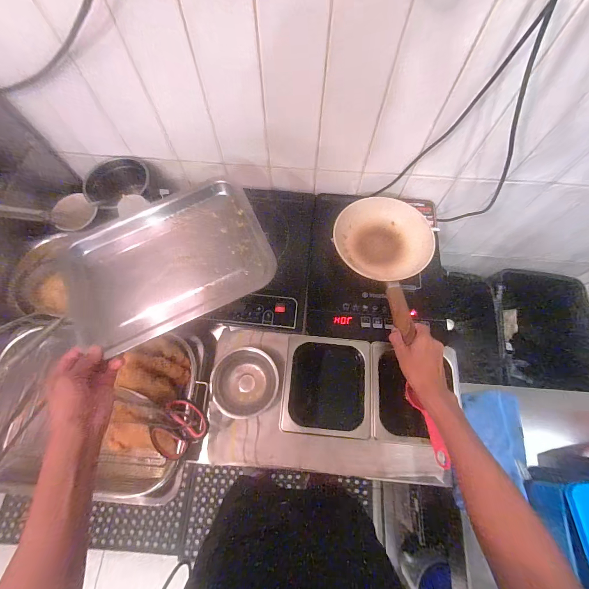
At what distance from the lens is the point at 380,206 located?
66.3cm

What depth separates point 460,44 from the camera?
16.48 inches

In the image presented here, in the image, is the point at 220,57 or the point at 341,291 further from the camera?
the point at 341,291

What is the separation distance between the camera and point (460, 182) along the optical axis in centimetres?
66.2

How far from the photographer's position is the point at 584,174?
616 mm

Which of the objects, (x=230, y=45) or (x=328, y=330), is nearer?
(x=230, y=45)

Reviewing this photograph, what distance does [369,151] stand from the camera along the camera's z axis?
1.969 ft

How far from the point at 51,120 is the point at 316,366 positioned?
739 mm

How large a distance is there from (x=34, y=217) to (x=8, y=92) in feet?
0.73

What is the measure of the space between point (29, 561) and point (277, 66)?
71.3 cm

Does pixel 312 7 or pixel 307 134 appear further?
pixel 307 134

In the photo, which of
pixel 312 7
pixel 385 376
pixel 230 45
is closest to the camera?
pixel 312 7

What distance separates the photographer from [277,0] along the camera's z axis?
0.39 meters

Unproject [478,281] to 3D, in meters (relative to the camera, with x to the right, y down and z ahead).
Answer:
(0.595, -0.042, 0.950)

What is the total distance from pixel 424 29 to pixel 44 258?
0.80 meters

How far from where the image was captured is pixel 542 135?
54.0 cm

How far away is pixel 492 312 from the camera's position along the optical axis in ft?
3.03

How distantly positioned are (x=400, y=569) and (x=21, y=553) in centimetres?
111.4

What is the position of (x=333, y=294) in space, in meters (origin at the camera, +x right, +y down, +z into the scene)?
(0.083, 0.000, 0.620)

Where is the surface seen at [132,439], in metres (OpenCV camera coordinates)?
(-0.316, 0.282, 0.573)

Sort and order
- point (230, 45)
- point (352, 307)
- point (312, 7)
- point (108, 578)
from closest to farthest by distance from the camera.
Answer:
point (108, 578), point (312, 7), point (230, 45), point (352, 307)

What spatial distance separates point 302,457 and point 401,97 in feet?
2.21

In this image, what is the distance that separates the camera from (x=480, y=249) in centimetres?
90.9
